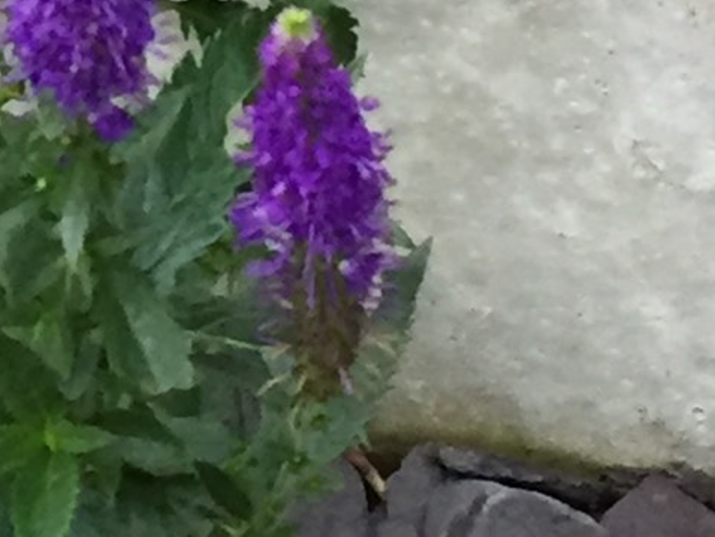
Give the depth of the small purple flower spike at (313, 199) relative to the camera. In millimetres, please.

363 mm.

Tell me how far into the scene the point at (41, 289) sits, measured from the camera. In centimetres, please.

40.2 cm.

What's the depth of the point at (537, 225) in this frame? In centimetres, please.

54.1 cm.

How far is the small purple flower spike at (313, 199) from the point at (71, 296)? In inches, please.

2.3 in.

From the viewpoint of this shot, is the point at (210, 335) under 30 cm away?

No.

